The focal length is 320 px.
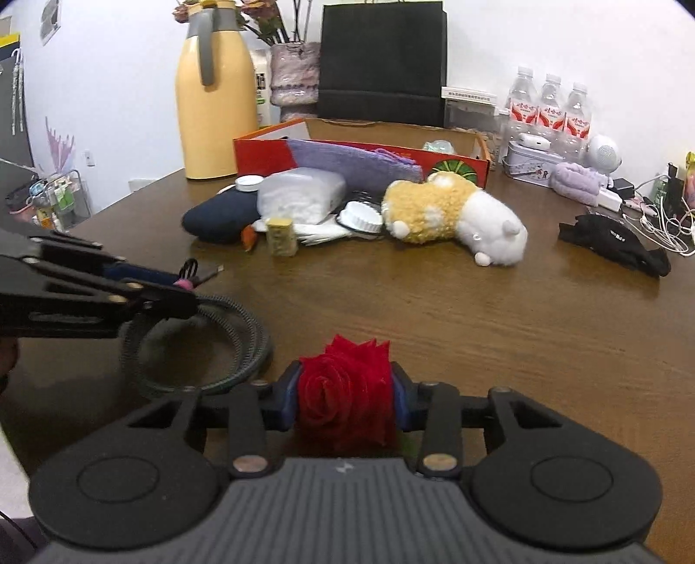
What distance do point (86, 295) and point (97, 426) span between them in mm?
87

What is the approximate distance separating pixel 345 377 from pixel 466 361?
99 mm

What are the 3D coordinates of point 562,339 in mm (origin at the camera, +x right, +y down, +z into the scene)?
(153, 34, 193)

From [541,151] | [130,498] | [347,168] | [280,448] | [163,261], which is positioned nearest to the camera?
[130,498]

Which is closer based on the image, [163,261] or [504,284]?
[504,284]

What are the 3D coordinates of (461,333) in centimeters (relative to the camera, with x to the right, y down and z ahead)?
(7.5, 2.7, 20.2)

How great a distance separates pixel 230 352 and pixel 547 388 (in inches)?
7.65

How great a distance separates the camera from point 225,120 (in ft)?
1.379

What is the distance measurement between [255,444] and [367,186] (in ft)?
0.947

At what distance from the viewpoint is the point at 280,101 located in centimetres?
59.5

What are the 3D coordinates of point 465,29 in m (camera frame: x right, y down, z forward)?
(0.244, -0.544, 0.473)

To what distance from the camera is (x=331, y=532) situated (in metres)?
0.039

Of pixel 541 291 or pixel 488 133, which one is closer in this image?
pixel 541 291

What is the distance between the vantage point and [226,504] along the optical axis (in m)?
0.043

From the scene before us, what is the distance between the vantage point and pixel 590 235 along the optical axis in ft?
0.944

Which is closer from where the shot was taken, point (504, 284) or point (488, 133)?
point (504, 284)

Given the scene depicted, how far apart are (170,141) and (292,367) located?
1.135 metres

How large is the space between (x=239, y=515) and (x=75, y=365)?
0.717 ft

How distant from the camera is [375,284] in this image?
0.801 ft

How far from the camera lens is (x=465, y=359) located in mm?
184

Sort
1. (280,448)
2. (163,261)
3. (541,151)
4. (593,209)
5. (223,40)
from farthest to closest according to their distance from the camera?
1. (541,151)
2. (593,209)
3. (223,40)
4. (163,261)
5. (280,448)

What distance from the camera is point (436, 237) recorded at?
0.283 m

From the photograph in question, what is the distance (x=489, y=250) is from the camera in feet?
0.837
